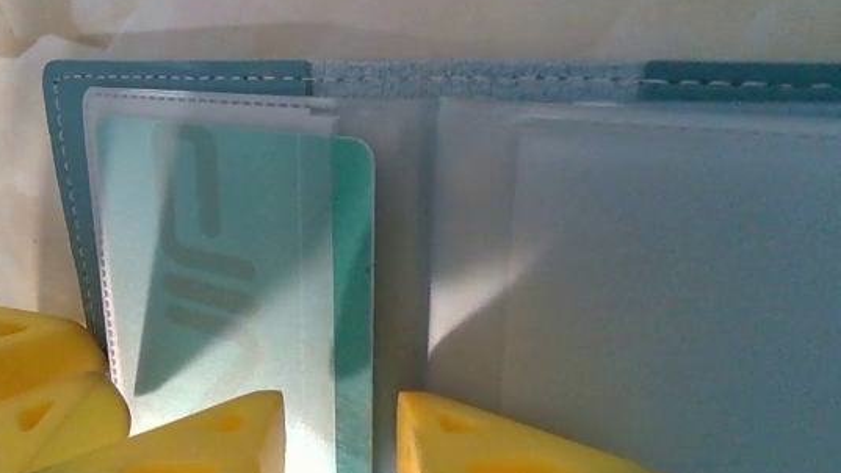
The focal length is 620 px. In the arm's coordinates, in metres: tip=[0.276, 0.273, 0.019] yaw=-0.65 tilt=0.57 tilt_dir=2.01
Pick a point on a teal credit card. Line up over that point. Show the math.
Teal credit card: at (237, 231)
Going straight down, the gripper lands at: (354, 412)
Error right in the picture: about -0.021 m
Error up in the picture: about 0.026 m
Picture right, in the arm's axes = (cos(yaw), sin(yaw)) = (cos(-0.65), sin(-0.65)) = (0.796, -0.605)
Picture up, in the arm's axes = (-sin(yaw), cos(yaw)) = (0.605, 0.796)
Move = error right * picture right + error up * picture up = -0.021 * (0.796, -0.605) + 0.026 * (0.605, 0.796) = (-0.001, 0.033) m
Goal = tip + move = (0.276, 0.273) + (-0.001, 0.033) = (0.275, 0.306) m
Distance to move = sqrt((-0.001)^2 + 0.033^2) = 0.033 m
Lined up already (within 0.02 m)? 0.033 >= 0.02, so no
